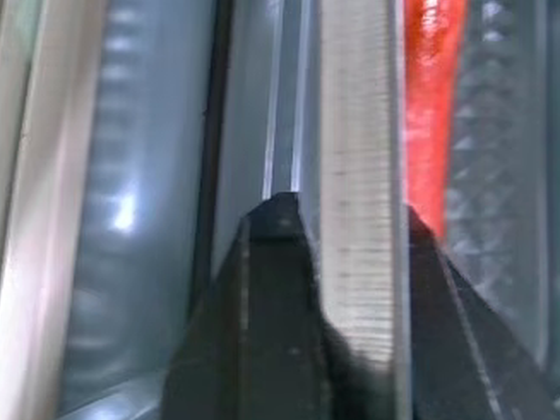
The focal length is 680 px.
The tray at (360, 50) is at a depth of 0.064 meters.
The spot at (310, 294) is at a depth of 0.069 meters.
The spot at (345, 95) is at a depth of 0.064 meters.
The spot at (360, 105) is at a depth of 0.063 meters.
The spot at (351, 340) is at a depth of 0.063 meters.
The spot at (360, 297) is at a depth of 0.063 meters.
